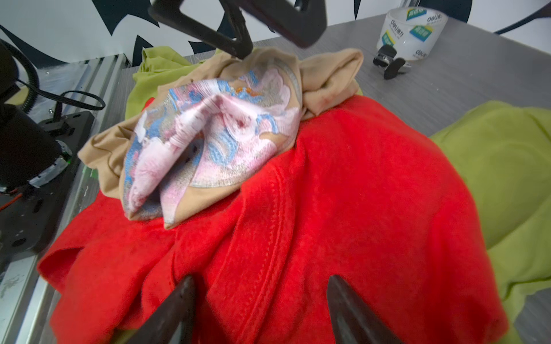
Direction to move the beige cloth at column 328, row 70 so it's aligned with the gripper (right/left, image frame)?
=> left
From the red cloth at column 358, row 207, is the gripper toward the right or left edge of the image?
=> left
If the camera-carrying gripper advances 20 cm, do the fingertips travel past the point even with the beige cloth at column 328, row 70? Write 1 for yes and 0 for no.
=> 1
